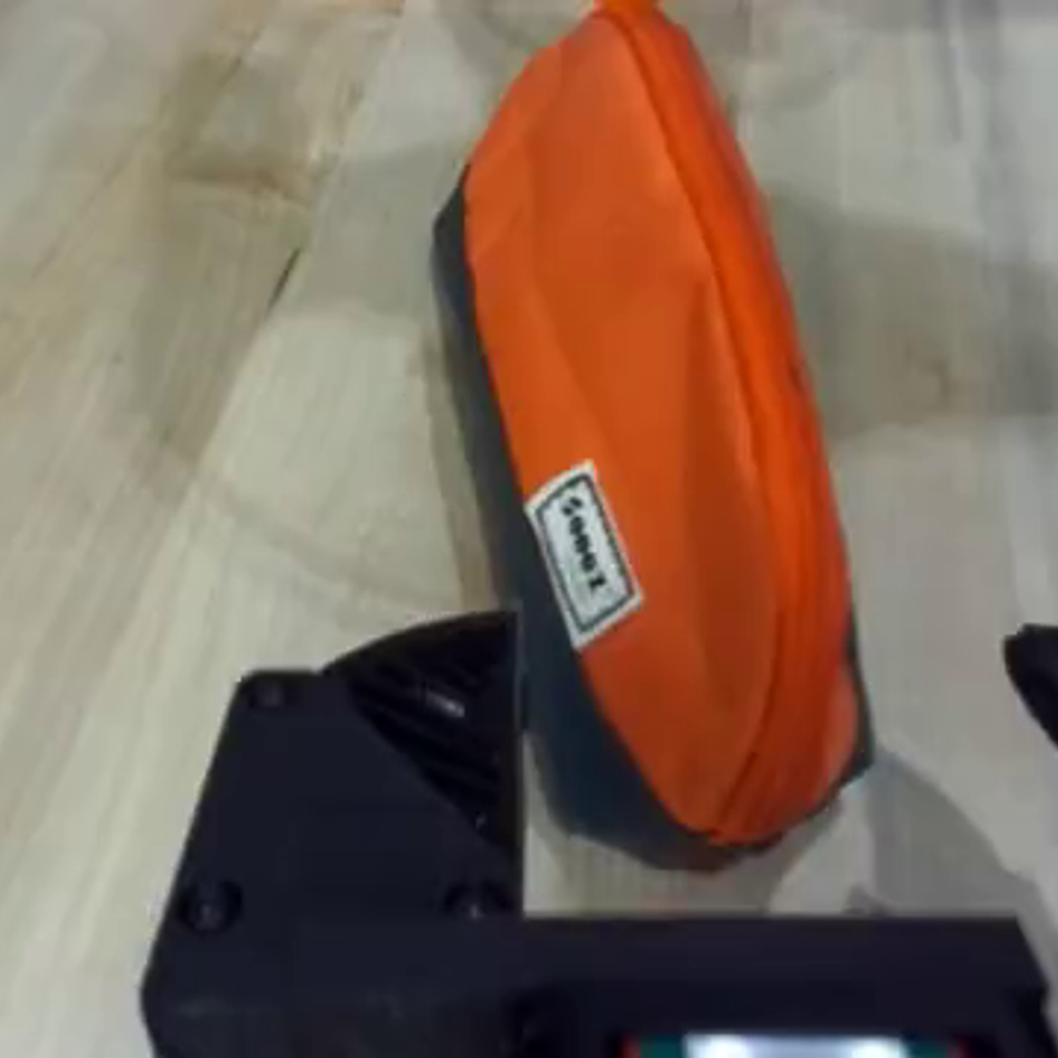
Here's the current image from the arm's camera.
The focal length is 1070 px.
Question: Sanity check: how long is the small white label at column 595, row 586 really in mm? No need to be exact.
Answer: around 34 mm

Question: How far away does the orange bag at column 636, row 401 sit from the point where this was shot in mm? No need to be exact.
Answer: around 219 mm

